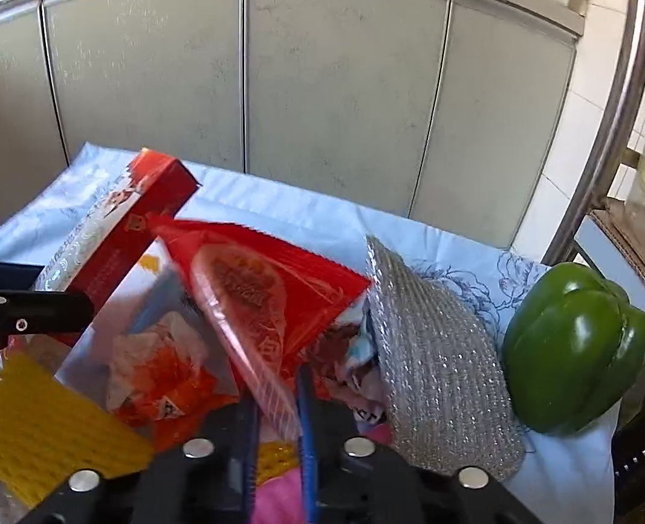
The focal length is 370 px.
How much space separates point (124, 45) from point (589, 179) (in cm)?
76.4

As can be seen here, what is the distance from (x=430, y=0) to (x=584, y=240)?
54.0 cm

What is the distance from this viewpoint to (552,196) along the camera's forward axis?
850 millimetres

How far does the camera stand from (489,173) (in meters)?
0.864

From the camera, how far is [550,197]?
859mm

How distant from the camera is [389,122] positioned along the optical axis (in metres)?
0.748

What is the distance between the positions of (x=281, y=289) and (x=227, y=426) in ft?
0.197

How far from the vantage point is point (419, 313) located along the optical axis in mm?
170

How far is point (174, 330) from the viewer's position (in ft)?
0.499

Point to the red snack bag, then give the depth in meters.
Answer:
(269, 294), 0.131 meters

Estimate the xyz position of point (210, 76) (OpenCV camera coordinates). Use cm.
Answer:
(-20.3, -35.8, 62.6)

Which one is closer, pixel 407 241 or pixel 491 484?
pixel 491 484

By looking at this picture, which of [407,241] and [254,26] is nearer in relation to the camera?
[407,241]

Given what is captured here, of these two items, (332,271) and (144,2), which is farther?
(144,2)

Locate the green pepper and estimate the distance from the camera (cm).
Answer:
[578,348], 14.8 cm

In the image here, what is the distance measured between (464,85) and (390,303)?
732mm

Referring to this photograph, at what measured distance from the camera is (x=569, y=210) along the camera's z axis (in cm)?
36.7

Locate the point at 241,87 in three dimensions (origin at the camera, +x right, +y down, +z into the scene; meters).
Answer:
(-0.147, -0.339, 0.653)

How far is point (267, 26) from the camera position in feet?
1.911
